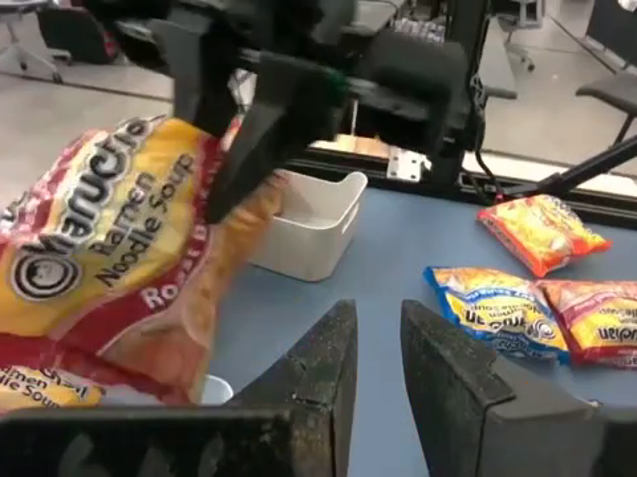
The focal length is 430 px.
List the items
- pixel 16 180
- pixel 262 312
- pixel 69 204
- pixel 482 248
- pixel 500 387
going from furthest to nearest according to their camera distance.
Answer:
pixel 16 180 → pixel 482 248 → pixel 262 312 → pixel 69 204 → pixel 500 387

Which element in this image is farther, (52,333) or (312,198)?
(312,198)

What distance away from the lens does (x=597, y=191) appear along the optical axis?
0.64 metres

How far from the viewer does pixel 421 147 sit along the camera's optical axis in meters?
0.22

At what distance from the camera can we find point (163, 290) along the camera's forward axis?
7.11 inches

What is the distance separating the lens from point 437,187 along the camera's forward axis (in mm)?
644

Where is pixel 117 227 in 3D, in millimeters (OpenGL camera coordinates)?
(-77, 4, -169)

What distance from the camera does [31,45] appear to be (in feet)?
11.43

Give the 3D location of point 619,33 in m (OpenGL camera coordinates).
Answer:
(2.837, 1.937, -3.885)

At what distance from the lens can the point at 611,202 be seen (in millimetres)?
626

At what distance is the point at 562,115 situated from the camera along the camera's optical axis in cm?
315.8

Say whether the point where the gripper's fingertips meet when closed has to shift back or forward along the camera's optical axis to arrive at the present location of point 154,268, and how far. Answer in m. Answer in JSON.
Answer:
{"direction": "forward", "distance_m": 0.069}

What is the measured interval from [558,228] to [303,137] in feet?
1.48

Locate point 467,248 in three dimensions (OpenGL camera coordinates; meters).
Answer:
(0.195, -0.013, -0.550)

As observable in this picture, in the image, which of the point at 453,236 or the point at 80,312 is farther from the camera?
the point at 453,236

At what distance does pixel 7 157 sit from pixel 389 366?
262.9cm

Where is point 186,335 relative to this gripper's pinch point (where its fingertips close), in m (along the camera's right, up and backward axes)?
(-0.071, -0.021, -0.075)

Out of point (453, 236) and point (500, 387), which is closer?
point (500, 387)

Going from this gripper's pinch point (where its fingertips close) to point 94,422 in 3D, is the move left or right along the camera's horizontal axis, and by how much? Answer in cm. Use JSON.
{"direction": "left", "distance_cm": 3.4}

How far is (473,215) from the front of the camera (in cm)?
61.2

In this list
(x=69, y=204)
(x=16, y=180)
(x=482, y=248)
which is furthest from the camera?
(x=16, y=180)

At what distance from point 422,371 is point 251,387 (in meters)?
0.04

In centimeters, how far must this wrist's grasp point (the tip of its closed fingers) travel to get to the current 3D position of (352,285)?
38.0

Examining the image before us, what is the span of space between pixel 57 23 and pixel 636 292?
4.00 metres

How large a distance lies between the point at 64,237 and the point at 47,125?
3.01 meters

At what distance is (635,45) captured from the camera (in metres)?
3.64

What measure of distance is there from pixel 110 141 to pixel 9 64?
4.01m
